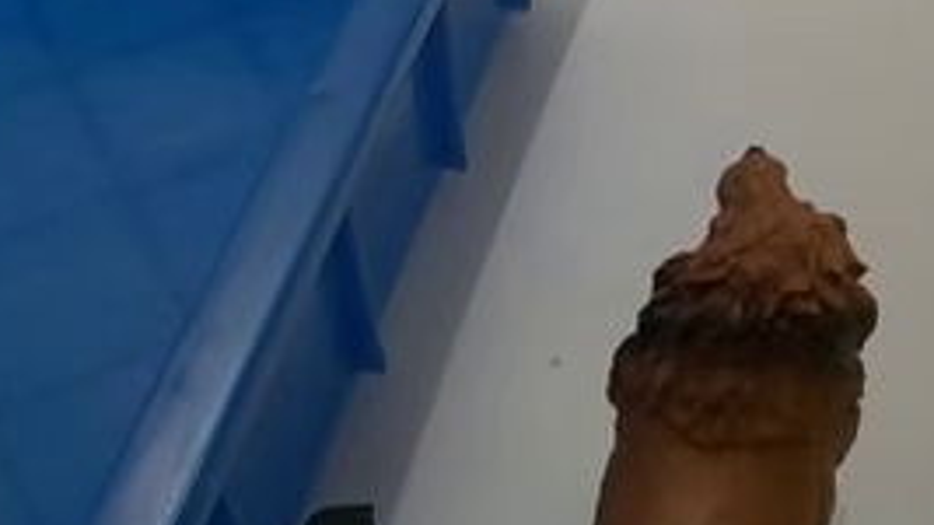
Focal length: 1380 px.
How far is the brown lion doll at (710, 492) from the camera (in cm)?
18.2
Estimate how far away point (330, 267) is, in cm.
20.8
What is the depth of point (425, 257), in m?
0.261
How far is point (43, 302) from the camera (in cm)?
24.6
